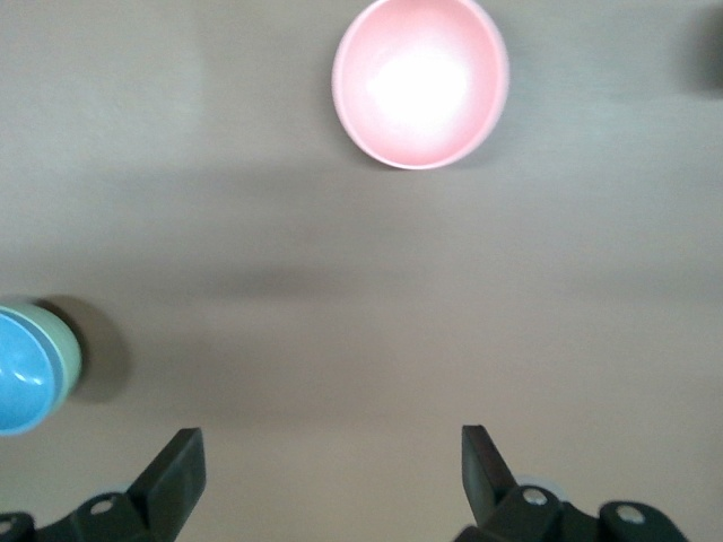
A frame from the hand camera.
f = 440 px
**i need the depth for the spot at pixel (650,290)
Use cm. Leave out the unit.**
43.0

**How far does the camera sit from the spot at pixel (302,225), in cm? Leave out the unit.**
44.6

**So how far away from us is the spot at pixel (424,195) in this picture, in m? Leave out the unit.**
0.425

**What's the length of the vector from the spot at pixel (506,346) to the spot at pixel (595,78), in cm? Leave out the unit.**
26.6

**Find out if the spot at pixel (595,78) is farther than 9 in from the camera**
yep

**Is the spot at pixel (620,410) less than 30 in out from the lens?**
yep

